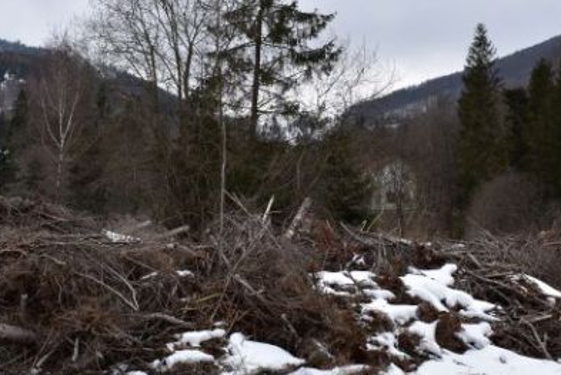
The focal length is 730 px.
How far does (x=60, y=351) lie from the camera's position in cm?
692

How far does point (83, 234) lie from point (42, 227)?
964 millimetres

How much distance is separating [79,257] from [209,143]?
36.0ft

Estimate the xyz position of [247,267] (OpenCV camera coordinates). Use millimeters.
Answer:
(-374, 914, 8291)

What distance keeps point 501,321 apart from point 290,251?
2615 millimetres

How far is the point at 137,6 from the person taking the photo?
64.1ft

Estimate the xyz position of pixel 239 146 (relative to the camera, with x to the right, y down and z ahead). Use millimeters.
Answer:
(-1100, -1102, 19354)

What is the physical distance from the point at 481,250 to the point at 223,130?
856 cm

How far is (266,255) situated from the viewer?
8.50 m

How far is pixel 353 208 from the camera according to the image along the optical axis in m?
23.0

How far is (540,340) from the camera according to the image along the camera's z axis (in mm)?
8013

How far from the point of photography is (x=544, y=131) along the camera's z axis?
38.7 metres

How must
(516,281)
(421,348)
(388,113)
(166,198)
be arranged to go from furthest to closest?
(388,113) → (166,198) → (516,281) → (421,348)

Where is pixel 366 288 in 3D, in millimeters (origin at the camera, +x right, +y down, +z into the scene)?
(1035, 1224, 8725)

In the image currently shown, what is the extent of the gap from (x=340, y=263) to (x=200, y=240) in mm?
2267

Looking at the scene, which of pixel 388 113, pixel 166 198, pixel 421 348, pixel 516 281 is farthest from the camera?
pixel 388 113

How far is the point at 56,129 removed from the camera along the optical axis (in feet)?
99.1

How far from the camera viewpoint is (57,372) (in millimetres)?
6617

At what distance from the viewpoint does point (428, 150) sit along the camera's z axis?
160 feet

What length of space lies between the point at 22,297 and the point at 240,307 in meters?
2.19

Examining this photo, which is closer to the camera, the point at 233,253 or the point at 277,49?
the point at 233,253

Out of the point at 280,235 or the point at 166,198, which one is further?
the point at 166,198

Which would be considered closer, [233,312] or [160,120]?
[233,312]
